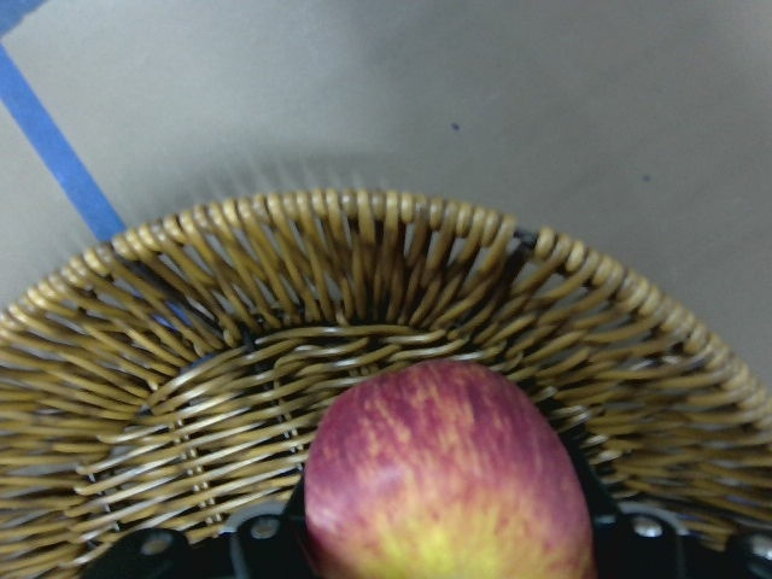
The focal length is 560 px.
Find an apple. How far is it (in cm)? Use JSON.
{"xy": [440, 477], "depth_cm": 10.2}
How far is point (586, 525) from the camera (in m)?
0.108
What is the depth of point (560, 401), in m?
0.171
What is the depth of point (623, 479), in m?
0.174
